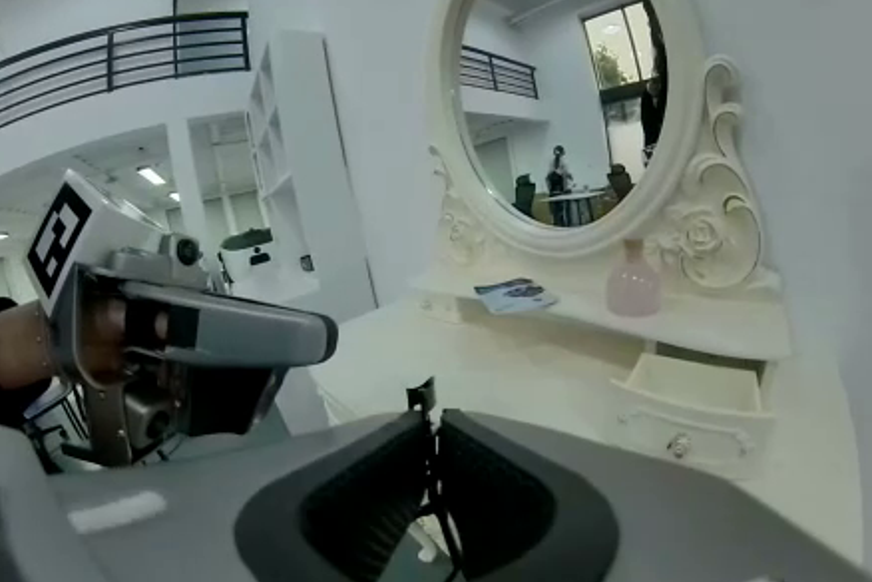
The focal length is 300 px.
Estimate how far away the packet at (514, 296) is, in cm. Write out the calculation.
Actual span ≈ 12.6 cm
Edge pixels: (479, 300), (551, 293)
Span in pixels = √((551 - 479)² + (300 - 293)²) = 72 px
Distance from the camera = focal length × actual span / span in pixels = 300 × 12.6 / 72 = 52.5 cm
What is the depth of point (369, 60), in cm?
93.9
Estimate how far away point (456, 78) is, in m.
0.638
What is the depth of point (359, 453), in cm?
7.5
